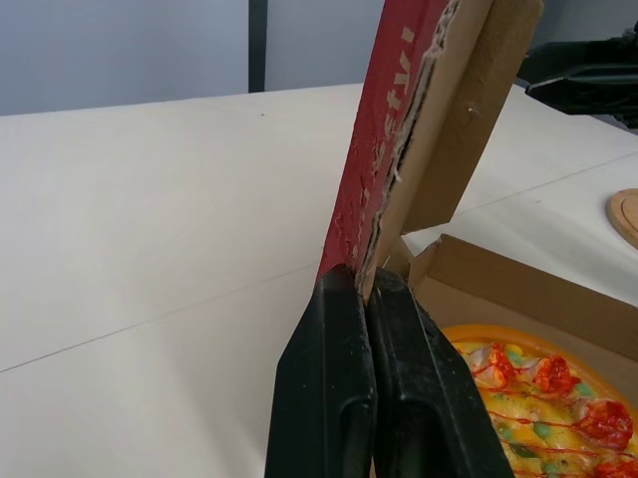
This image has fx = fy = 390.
Tell me if the surface at (564,226) is farther away than the surface at (296,360).
yes
Compute the depth of the surface at (214,432) in camera coordinates. Tell me briefly.
Close to 0.229 meters.
How far into the scene is the surface at (366,342), counting from the camera? Tell me briefly.
Close to 0.065 meters.
How far does the camera sit from the surface at (479,226)? Tell me briefly.
About 0.417 meters from the camera.
What's the depth to the surface at (485,203)? Tell me briefly.
Maybe 0.457 meters.
distance the surface at (296,360) and the surface at (485,203)
Tell me briefly.
0.444 meters or so.
Report the depth value at the surface at (174,316). Tell me briefly.
About 0.287 meters.
